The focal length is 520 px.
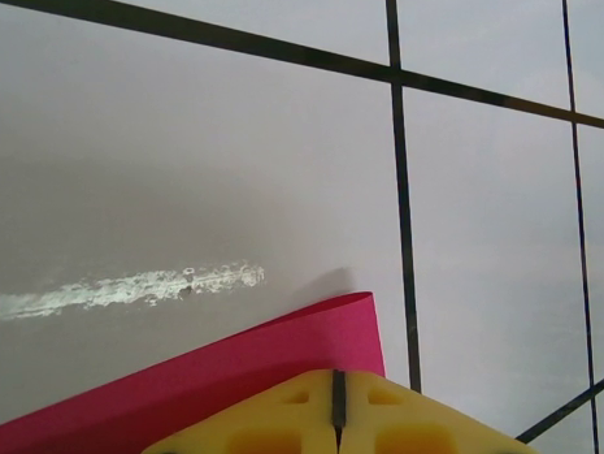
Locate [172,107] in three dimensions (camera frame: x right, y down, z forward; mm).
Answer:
(-21, -19, 83)

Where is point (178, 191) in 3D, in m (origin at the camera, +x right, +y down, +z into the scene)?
(-0.020, -0.006, 0.083)

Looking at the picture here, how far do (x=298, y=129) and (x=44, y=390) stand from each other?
0.06m

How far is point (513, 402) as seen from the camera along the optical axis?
146 millimetres

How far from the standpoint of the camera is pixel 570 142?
7.01 inches

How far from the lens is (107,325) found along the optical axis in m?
0.08

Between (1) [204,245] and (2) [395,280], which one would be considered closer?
(1) [204,245]

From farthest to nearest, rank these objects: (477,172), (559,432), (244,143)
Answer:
(559,432) > (477,172) > (244,143)

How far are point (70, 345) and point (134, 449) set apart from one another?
18 millimetres

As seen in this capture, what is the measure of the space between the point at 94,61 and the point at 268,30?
0.03 metres

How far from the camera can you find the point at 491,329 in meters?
0.14

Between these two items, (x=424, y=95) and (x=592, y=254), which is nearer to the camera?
(x=424, y=95)

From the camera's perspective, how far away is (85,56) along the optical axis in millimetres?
75

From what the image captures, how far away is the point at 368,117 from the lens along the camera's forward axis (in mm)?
112

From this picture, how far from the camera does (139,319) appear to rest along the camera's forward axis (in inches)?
3.10

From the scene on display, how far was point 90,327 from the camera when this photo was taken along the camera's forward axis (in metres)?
0.07

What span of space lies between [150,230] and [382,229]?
2.07 inches

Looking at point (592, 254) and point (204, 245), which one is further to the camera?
point (592, 254)

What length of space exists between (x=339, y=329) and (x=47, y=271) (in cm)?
5.3

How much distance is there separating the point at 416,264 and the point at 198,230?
0.186 ft

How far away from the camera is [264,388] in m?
0.09

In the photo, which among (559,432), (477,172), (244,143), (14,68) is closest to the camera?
(14,68)

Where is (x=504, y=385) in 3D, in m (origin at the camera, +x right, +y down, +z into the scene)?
(0.057, 0.045, 0.143)
